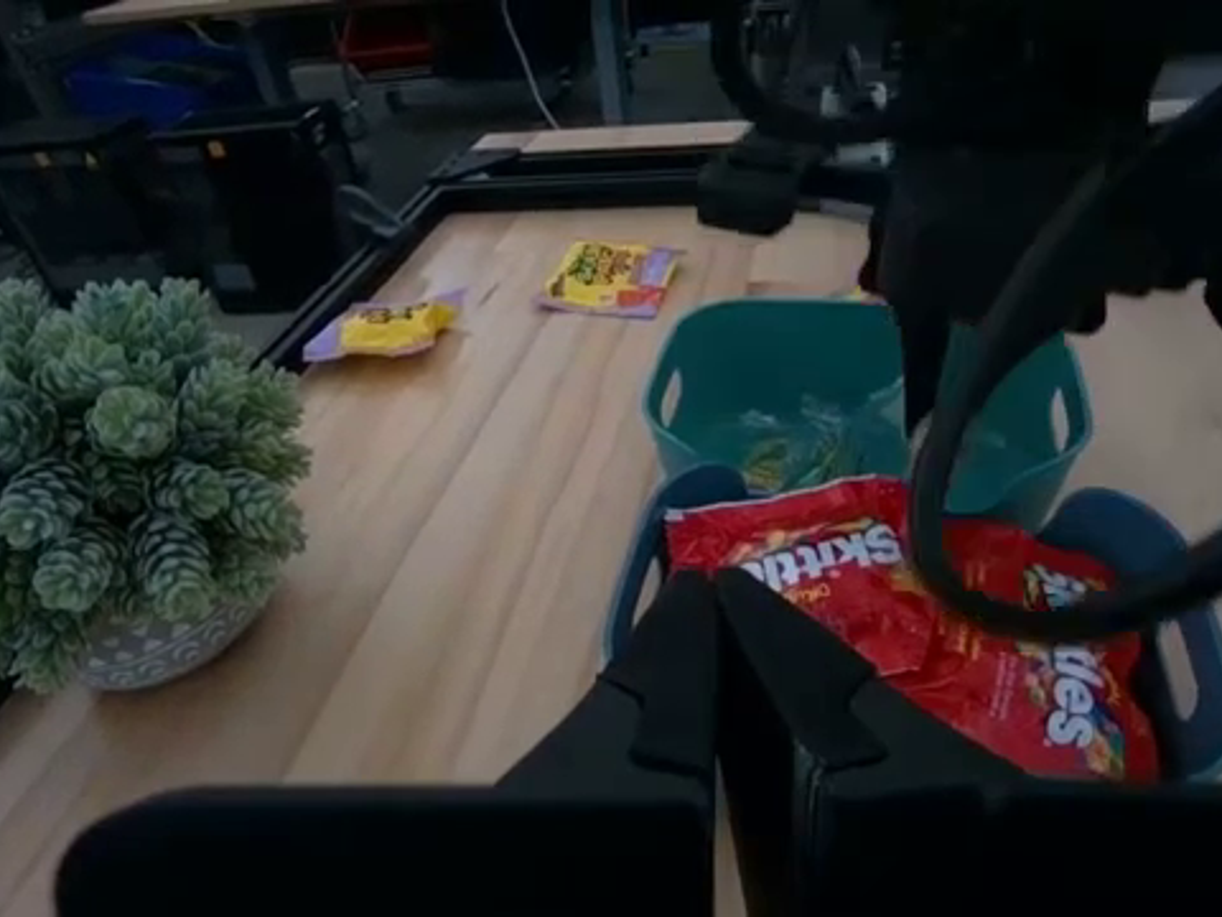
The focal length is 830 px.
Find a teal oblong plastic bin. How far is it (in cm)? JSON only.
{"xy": [759, 352], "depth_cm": 36.7}
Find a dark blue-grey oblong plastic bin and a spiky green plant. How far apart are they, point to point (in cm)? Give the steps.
Dark blue-grey oblong plastic bin: at (1106, 523), depth ~ 24.8 cm
Spiky green plant: at (52, 500), depth ~ 22.6 cm
Difference across the image ~ 30.4 cm
Depth difference = 24.8 - 22.6 = 2.2 cm
Distance = sqrt(difference across the image**2 + depth difference**2) = sqrt(30.4**2 + 2.2**2) = 30.5 cm
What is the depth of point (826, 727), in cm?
6.5
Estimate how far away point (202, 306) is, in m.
0.28
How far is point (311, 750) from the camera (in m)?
0.28
